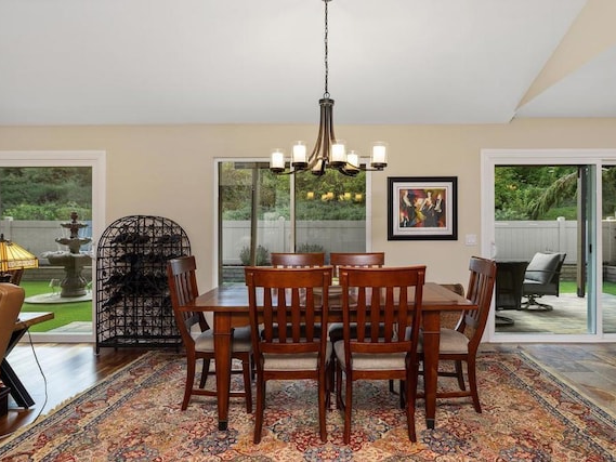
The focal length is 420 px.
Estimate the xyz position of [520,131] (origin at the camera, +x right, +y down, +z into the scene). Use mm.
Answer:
(2181, -1023, 4227)

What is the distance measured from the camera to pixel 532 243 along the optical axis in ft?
14.1

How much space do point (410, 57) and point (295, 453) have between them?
9.79 ft

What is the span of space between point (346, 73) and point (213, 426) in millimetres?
2880

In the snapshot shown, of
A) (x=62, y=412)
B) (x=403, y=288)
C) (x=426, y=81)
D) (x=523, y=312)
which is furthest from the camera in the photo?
(x=523, y=312)

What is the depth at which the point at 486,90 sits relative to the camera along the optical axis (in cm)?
370

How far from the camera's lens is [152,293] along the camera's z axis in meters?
4.23

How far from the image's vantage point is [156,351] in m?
4.08

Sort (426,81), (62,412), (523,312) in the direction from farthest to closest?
(523,312) > (426,81) > (62,412)

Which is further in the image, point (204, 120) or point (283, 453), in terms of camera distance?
point (204, 120)

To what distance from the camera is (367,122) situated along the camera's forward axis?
426 cm

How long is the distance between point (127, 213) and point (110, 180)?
0.39m

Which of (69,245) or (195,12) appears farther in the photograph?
(69,245)

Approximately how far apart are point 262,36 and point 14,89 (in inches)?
95.5

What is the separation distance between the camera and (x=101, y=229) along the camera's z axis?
440 centimetres

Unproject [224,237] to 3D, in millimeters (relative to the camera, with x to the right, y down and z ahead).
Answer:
(-882, 69, 4473)

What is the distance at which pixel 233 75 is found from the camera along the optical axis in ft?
11.9

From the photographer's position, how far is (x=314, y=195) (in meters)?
4.45

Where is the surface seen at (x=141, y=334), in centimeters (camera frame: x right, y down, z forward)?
(-168, 105, 428)

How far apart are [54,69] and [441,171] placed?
3.66 m

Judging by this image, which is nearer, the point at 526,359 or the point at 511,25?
the point at 511,25

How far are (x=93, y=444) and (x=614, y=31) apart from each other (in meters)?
4.17

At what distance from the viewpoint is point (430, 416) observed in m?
2.43
